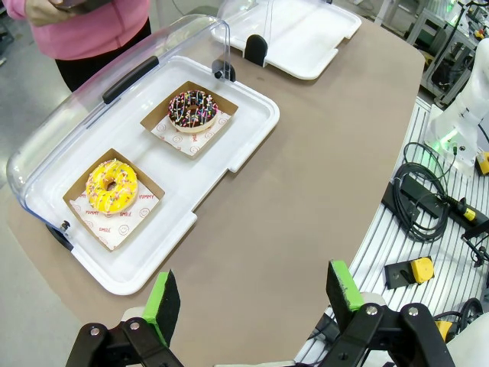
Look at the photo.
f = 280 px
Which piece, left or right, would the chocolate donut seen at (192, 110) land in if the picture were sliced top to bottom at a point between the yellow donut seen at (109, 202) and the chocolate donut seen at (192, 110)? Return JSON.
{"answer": "right"}

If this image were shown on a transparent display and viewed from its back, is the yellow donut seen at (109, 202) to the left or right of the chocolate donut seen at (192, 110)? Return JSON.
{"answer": "right"}

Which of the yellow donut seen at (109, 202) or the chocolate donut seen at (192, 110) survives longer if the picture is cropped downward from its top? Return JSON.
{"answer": "the yellow donut"}

